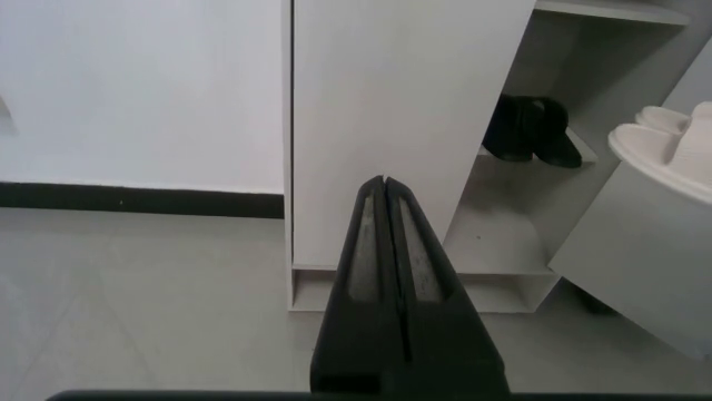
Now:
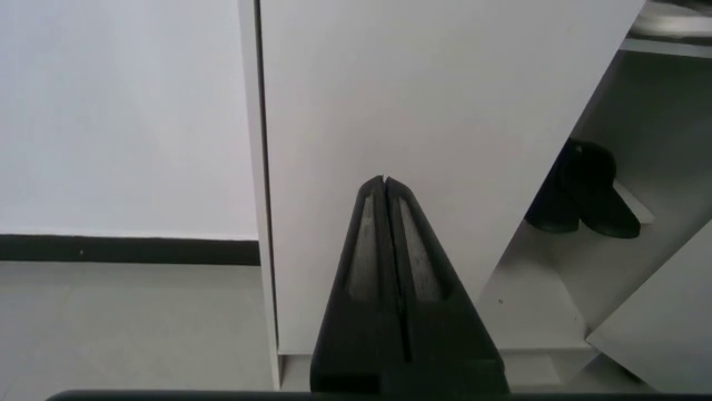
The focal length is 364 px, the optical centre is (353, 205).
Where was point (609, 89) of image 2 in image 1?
[565, 58]
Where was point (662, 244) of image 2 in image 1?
[600, 176]
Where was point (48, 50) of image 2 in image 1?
[110, 21]
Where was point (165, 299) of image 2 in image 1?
[193, 241]
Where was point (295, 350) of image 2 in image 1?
[308, 264]
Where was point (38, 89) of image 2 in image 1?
[98, 54]
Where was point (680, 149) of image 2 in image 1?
[613, 100]
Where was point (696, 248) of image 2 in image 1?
[621, 173]
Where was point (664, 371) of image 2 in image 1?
[604, 281]
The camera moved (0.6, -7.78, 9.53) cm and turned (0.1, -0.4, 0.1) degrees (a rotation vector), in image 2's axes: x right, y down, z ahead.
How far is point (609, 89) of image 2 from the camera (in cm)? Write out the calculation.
In image 1: (565, 58)
Lens distortion: small
With the camera's turn undone = (565, 58) rotated by (-0.1, 0.4, -0.1) degrees = (568, 58)
Disparity in x = 568 - 609 = -41 px
Pixels from centre = 568 - 353 = 215 px
Depth = (focal length * move right - pixels from centre * move ahead) / disparity = (364 * 0.6 - 215 * 9.53) / (-41) = (218.4 - 2048.95) / (-41) = -1830.55 / (-41) = 44.6 cm
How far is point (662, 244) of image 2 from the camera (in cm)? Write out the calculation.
In image 1: (600, 176)
Lens distortion: small
With the camera's turn undone = (600, 176) rotated by (-0.1, 0.4, -0.1) degrees = (604, 176)
Disparity in y = 176 - 244 = -68 px
Pixels from centre = 176 - 205 = -29 px
Depth = (focal length * move down - pixels from centre * move ahead) / disparity = (364 * (-7.78) - (-29) * 9.53) / (-68) = (-2831.92 - (-276.37)) / (-68) = -2555.55 / (-68) = 37.6 cm
